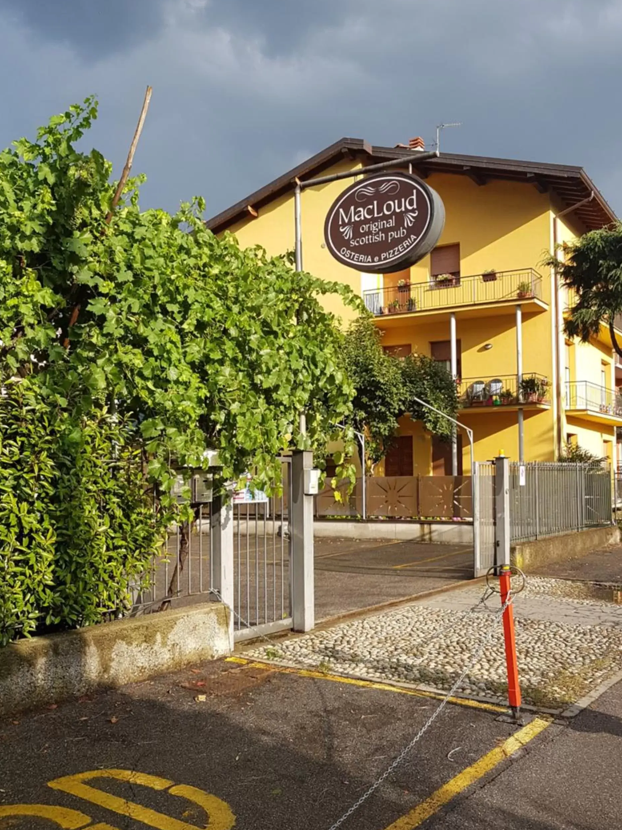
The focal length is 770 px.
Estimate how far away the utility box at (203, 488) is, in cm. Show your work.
Edge pixels: (202, 473), (202, 504)
Actual size: about 27.1 cm
Apparent size = 504 - 473 = 31 px
Depth = focal length * actual size / apparent size = 770 * 27.1 / 31 = 673.1 cm
